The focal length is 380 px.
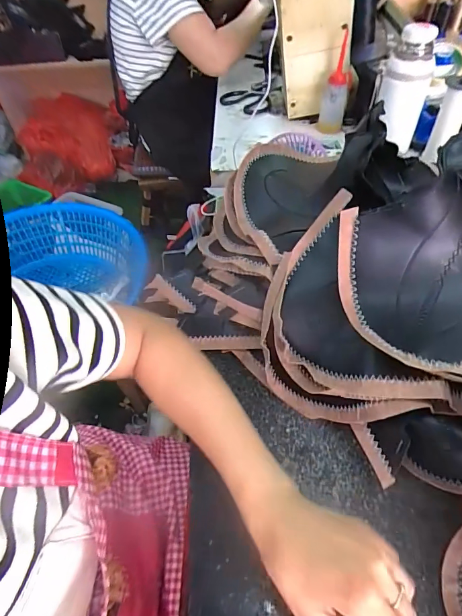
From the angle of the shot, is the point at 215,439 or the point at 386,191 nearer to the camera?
the point at 215,439

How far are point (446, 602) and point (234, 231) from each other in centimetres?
41.8

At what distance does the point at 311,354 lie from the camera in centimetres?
39.6

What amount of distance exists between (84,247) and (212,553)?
33.13 inches

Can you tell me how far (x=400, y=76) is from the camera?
2.091 feet

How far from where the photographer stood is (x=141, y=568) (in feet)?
1.341

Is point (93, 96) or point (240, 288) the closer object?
point (240, 288)

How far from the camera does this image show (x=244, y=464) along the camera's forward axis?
30.0 cm

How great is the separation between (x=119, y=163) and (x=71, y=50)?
1.568 feet

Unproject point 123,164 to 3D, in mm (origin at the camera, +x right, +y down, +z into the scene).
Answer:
(-494, -664, 1760)

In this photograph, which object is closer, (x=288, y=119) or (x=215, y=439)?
(x=215, y=439)

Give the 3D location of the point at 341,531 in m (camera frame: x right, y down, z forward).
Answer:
(0.078, 0.158, 0.270)

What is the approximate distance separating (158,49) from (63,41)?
719mm

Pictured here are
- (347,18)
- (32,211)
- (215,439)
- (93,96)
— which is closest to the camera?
(215,439)

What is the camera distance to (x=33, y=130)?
163.4 cm

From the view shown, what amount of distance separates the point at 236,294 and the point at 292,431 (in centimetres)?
16.5

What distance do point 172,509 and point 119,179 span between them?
1.665 metres

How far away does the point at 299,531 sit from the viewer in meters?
0.271

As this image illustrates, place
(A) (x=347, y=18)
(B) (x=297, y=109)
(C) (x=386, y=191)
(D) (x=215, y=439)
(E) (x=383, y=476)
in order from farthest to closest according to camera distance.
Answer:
1. (B) (x=297, y=109)
2. (A) (x=347, y=18)
3. (C) (x=386, y=191)
4. (E) (x=383, y=476)
5. (D) (x=215, y=439)

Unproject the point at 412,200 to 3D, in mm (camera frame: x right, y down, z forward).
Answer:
(156, -92, 328)

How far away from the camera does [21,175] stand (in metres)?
1.717

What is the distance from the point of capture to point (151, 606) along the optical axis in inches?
15.49

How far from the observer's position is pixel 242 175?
49.0cm
